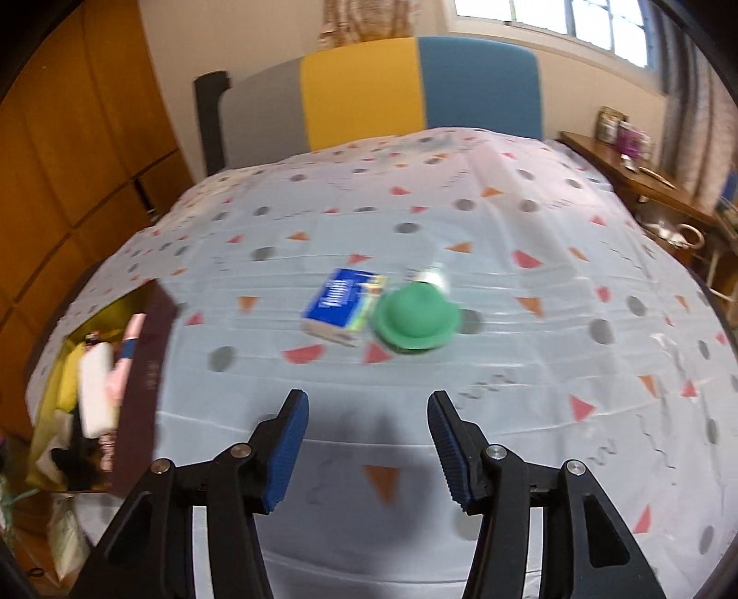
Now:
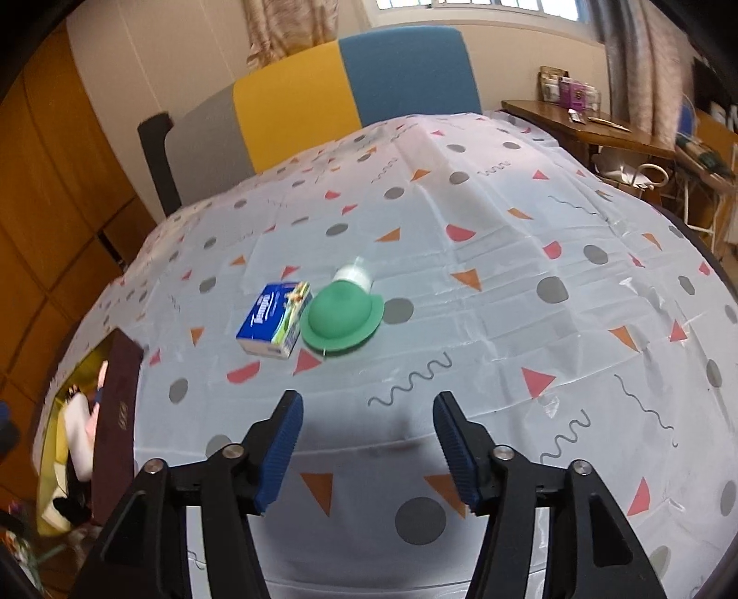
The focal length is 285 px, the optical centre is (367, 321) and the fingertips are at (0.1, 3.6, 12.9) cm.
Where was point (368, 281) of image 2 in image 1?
[449, 289]
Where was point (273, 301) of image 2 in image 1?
[348, 287]
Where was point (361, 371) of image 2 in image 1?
[432, 373]
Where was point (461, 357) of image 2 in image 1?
[522, 376]
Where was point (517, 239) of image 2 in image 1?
[575, 278]
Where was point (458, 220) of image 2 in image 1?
[526, 247]
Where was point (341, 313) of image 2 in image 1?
[424, 314]
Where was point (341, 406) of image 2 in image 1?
[409, 403]
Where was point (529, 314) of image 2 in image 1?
[579, 348]
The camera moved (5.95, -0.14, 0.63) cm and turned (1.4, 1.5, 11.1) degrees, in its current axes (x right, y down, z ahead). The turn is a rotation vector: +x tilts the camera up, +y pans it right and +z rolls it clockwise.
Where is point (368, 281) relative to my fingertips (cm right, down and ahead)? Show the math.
Match in image 1: (449, 289)
Lens distortion: small
Corrected for the turn = (449, 289) rotated by (-1.4, -1.5, -11.1) degrees = (434, 282)
Parallax in x = 434 - 368 = 66 px
Pixels from centre = 434 - 367 = 67 px
Depth = (focal length * move right - pixels from centre * move ahead) / parallax = (285 * 5.95 - 67 * 0.63) / 66 = (1695.75 - 42.21) / 66 = 1653.54 / 66 = 25.1 cm
Right of the camera = (x - centre x) * depth / focal length = (368 - 367) * 25.1 / 285 = 0.1 cm
Down from the camera = (y - centre y) * depth / focal length = (281 - 321) * 25.1 / 285 = -3.5 cm
From the fingertips = (right, down, depth) - fingertips = (0.1, -3.5, 25.1) - (0.1, 3.6, 12.9) = (0.0, -7.1, 12.2) cm
Would closing now pinch that exact spot? no
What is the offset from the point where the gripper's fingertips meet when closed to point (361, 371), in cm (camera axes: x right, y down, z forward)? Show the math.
Match in image 1: (432, 373)
Lens distortion: small
Corrected for the turn = (432, 373) rotated by (-1.4, -1.5, -11.1) degrees = (434, 367)
Parallax in x = 434 - 361 = 73 px
Pixels from centre = 434 - 367 = 67 px
Depth = (focal length * move right - pixels from centre * move ahead) / parallax = (285 * 5.95 - 67 * 0.63) / 73 = (1695.75 - 42.21) / 73 = 1653.54 / 73 = 22.7 cm
Right of the camera = (x - centre x) * depth / focal length = (361 - 367) * 22.7 / 285 = -0.5 cm
Down from the camera = (y - centre y) * depth / focal length = (371 - 321) * 22.7 / 285 = 4.0 cm
From the fingertips = (right, down, depth) - fingertips = (-0.5, 4.0, 22.7) - (0.1, 3.6, 12.9) = (-0.6, 0.4, 9.8) cm
Would closing now pinch that exact spot? no
